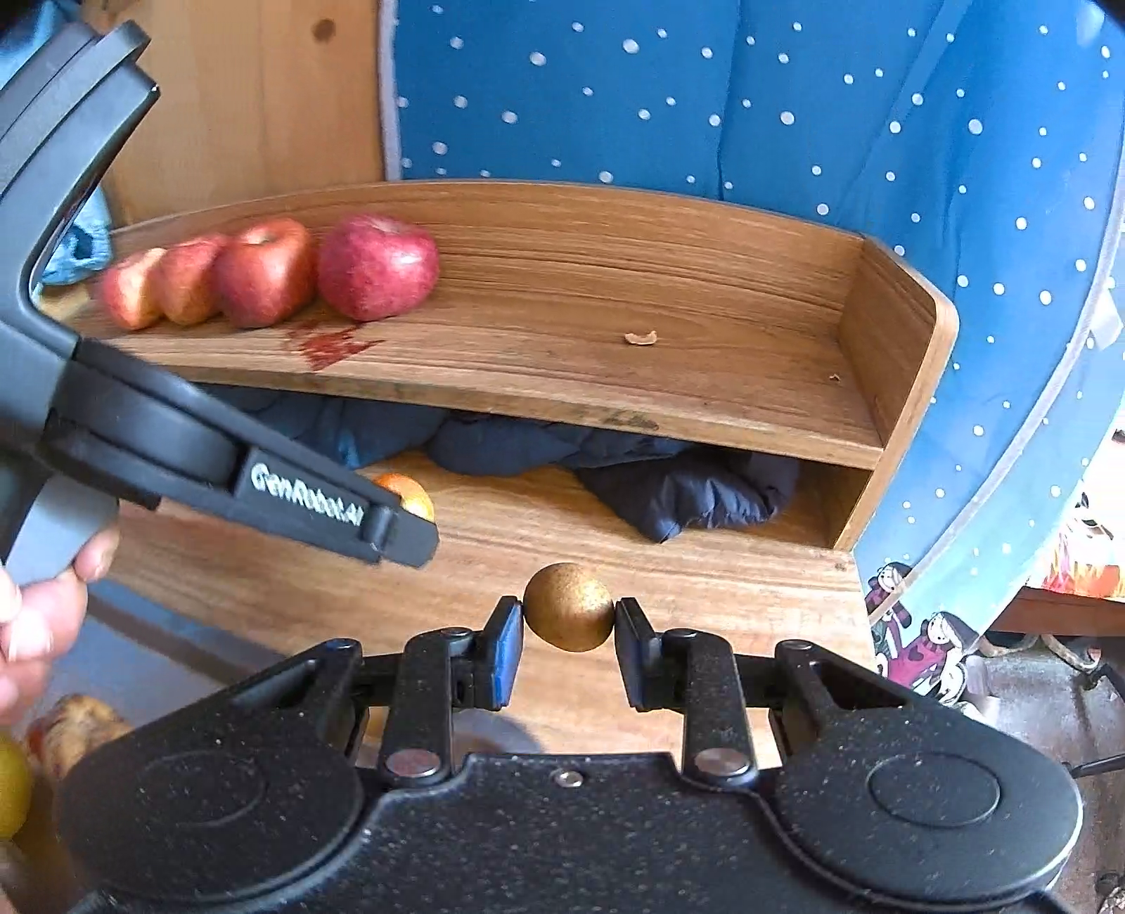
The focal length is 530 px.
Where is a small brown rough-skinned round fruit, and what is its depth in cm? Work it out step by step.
Location: (569, 605)
Endpoints: (546, 642), (592, 573)
Span in pixels = √((592 − 546)² + (642 − 573)²) = 83 px
Actual span ≈ 2.4 cm
Depth = focal length × actual span / span in pixels = 530 × 2.4 / 83 = 15.3 cm
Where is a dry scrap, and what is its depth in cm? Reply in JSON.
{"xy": [638, 339], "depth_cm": 25.9}
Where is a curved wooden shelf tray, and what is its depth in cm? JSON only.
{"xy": [704, 394], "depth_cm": 22.9}
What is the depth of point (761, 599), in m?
0.23
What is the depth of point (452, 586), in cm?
23.2
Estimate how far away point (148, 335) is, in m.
0.28
